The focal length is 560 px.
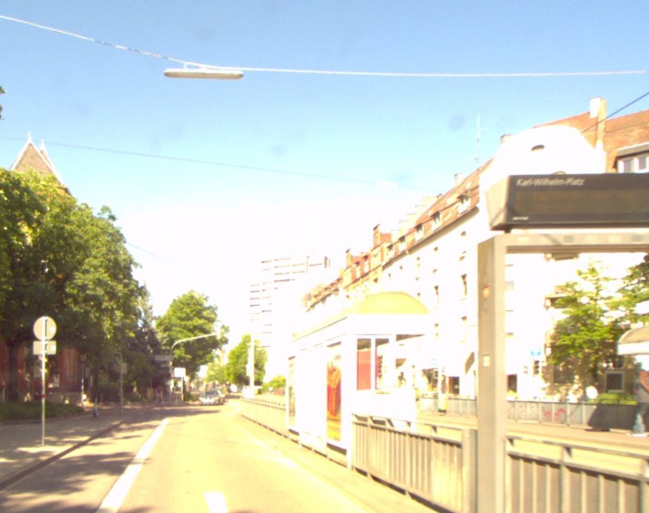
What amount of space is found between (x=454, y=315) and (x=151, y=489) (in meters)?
45.8

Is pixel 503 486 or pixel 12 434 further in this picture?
pixel 12 434

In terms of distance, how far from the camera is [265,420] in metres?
18.2

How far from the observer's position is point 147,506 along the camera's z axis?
6.88m

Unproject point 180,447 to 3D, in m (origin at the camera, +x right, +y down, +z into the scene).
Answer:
(-3.76, 4.92, 13.90)

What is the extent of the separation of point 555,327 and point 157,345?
36466 mm

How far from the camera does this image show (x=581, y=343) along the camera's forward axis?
1739 inches

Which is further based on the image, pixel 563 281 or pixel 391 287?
pixel 391 287

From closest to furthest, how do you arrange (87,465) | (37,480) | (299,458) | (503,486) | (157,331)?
(503,486), (37,480), (87,465), (299,458), (157,331)

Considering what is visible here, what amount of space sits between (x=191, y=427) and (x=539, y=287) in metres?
32.8

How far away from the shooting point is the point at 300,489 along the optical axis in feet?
28.0

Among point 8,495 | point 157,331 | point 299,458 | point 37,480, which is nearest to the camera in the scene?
point 8,495

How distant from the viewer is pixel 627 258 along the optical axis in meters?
5.65

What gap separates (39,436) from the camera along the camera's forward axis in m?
14.7

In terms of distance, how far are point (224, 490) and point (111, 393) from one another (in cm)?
3916

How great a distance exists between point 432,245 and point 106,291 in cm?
3890

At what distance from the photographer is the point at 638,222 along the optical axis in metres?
5.67

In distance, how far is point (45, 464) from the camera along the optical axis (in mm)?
9973

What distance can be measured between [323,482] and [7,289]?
15.2 m

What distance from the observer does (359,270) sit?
7920cm

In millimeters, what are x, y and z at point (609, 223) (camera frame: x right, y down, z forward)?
(2231, -180, 5647)

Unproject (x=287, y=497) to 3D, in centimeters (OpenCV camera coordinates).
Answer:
(-50, 344, 781)

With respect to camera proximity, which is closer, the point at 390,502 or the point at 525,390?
the point at 390,502
